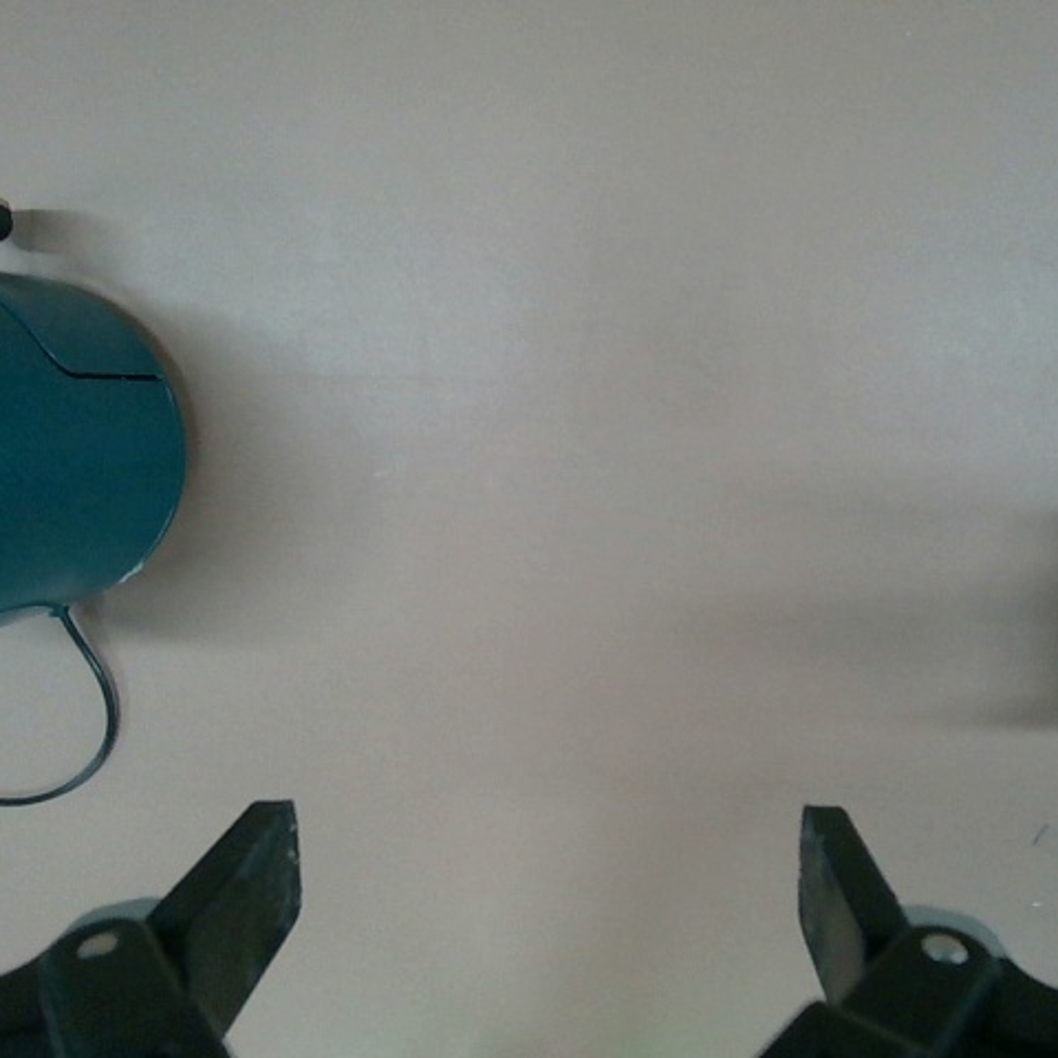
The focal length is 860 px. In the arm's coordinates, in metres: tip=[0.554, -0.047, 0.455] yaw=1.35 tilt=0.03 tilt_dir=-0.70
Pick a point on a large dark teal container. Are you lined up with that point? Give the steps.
Large dark teal container: pixel (34, 408)
Spot straight below the gripper: (596, 553)
Gap right in the picture ~ -0.297 m
Gap up in the picture ~ 0.103 m
Picture right, in the arm's axes = (cos(yaw), sin(yaw)) = (cos(1.35), sin(1.35)) = (0.219, 0.976)
Picture up, in the arm's axes = (-sin(yaw), cos(yaw)) = (-0.976, 0.219)
Move = gap right * picture right + gap up * picture up = -0.297 * (0.219, 0.976) + 0.103 * (-0.976, 0.219) = (-0.166, -0.267) m
New position = tip + move = (0.554, -0.047) + (-0.166, -0.267) = (0.388, -0.314) m
Distance to move = sqrt((-0.166)**2 + (-0.267)**2) = 0.314 m
Lined up (within 0.02 m)? 0.314 >= 0.02, so no
